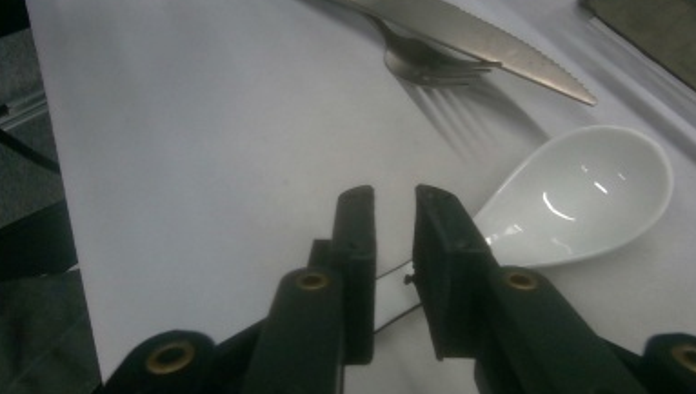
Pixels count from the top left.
1. Where along the depth axis is the spot at pixel (460, 129), counting from the camera? Use meters.
0.16 m
2. Any idea how far the spoon at (578, 195) is from the spot at pixel (46, 126)? Use meters.
1.28 m
3. Given the spoon at (578, 195) and the spot at pixel (46, 126), return the one closer to the camera.
the spoon at (578, 195)
4. How much is the distance from the spot at pixel (129, 49) to the spot at pixel (460, 129)? Use meters.
0.18 m
